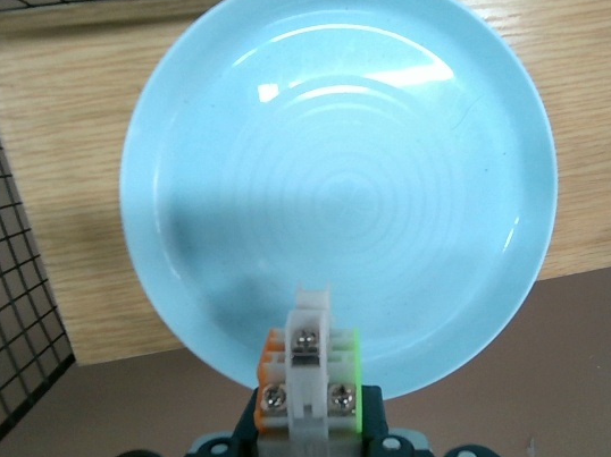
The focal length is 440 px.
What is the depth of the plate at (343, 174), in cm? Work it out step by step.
Actual span: about 18.7 cm
Edge pixels: (122, 162), (557, 197)
Span in the image = sqrt((557 - 122)^2 + (197 - 162)^2) = 436 px
Depth = focal length * actual span / span in the image = 440 * 18.7 / 436 = 18.9 cm
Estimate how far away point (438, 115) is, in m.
0.200
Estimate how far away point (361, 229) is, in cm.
20.8
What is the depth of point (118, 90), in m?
0.183
